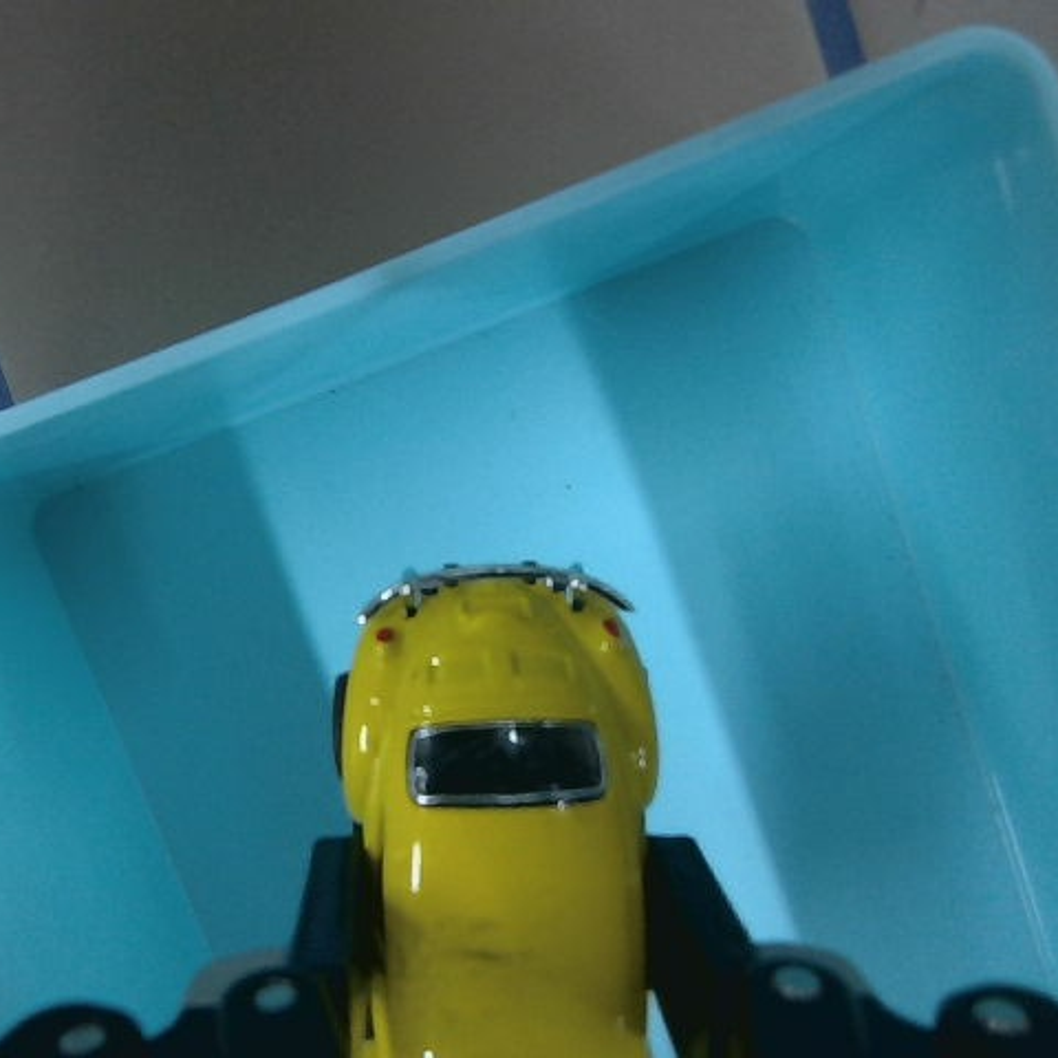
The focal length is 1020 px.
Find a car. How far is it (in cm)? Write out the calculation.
Position in the image: (494, 706)
Opposite edges: (349, 810), (644, 810)
Apparent size = 644 - 349 = 295 px
Actual size ~ 4.3 cm
Distance from the camera = focal length * actual size / apparent size = 1020 * 4.3 / 295 = 14.9 cm
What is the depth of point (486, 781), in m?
0.133
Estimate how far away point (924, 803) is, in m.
0.279
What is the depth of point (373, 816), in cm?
14.2
